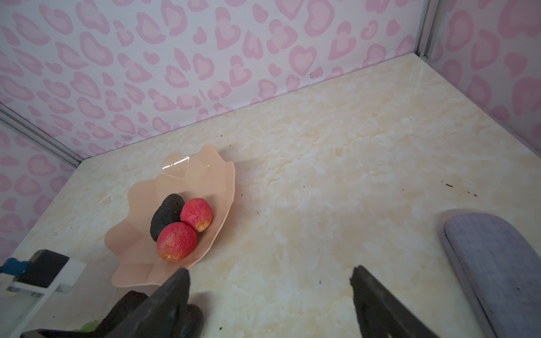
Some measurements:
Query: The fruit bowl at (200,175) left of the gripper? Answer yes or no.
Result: yes
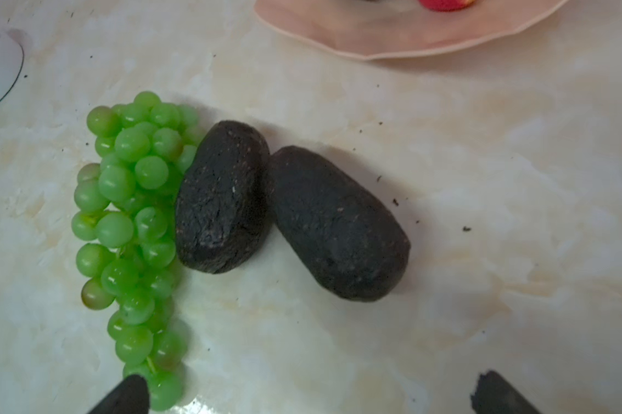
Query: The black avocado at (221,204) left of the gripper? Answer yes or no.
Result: yes
